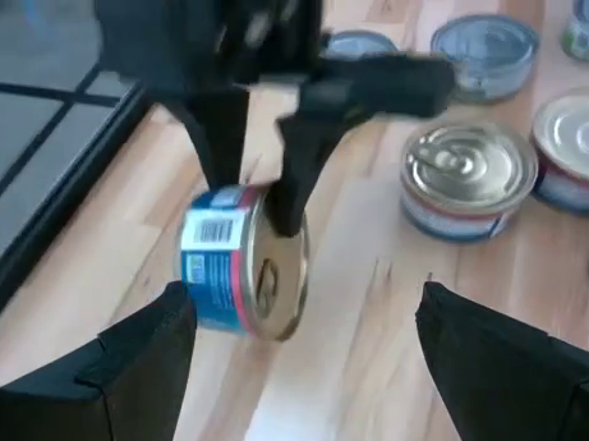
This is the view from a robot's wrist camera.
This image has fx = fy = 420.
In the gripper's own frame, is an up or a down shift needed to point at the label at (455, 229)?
Down
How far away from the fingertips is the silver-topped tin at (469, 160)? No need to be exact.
Approximately 22 cm
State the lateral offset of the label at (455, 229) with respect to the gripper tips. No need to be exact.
Right by 12 cm
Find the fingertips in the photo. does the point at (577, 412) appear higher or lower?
Lower
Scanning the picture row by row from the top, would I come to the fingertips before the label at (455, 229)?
No
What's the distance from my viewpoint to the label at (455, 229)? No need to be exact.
Approximately 28 cm
